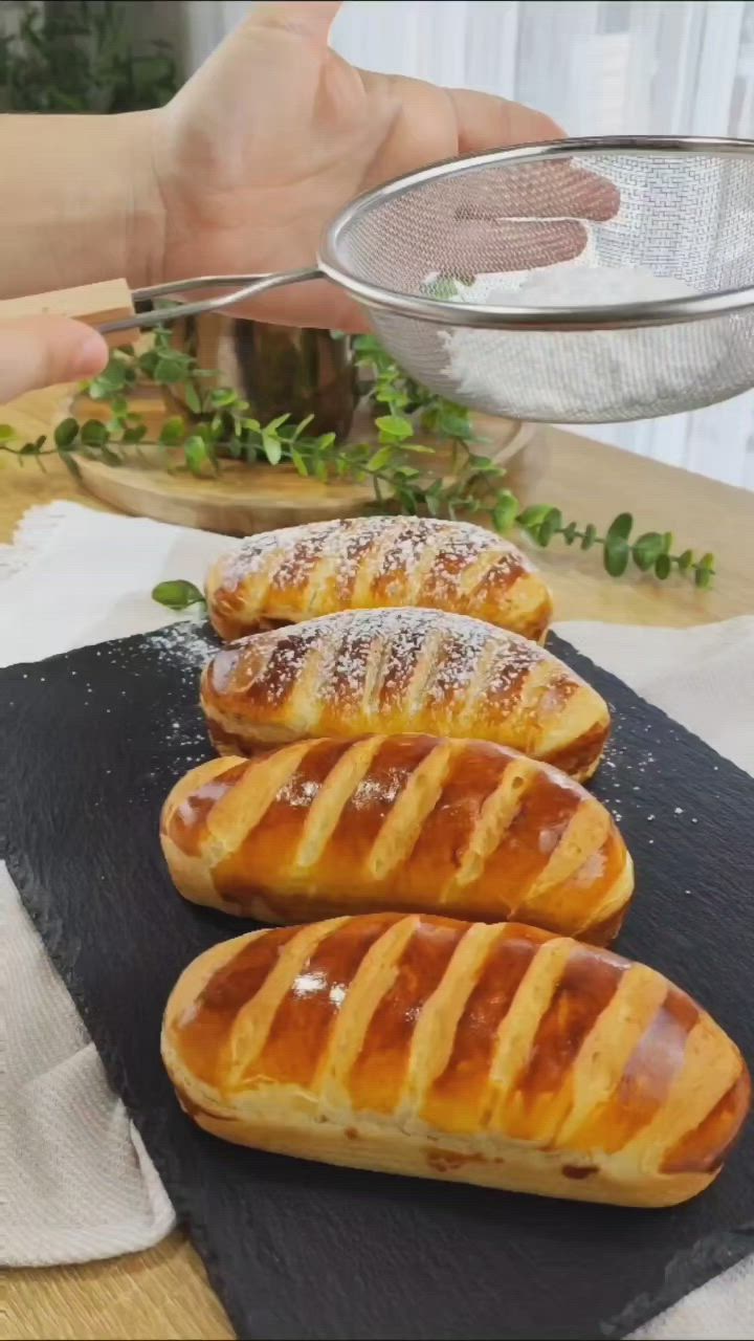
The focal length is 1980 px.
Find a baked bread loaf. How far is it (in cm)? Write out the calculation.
Location: (457, 1058)
Endpoints: (167, 1014), (746, 1102)
Size in the image = sqrt((746 - 167)^2 + (1102 - 1014)^2) = 586 px
Physical size: about 15.7 cm
Distance from the camera = focal length * physical size / size in the image = 1980 * 15.7 / 586 = 53.0 cm
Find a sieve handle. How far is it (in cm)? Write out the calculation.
Location: (204, 305)
Endpoints: (96, 326), (319, 269)
Size in the image = sqrt((319 - 96)^2 + (326 - 269)^2) = 230 px
Physical size: about 7.2 cm
Distance from the camera = focal length * physical size / size in the image = 1980 * 7.2 / 230 = 62.0 cm
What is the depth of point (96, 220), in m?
0.73
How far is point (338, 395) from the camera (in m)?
0.86
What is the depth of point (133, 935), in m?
0.60
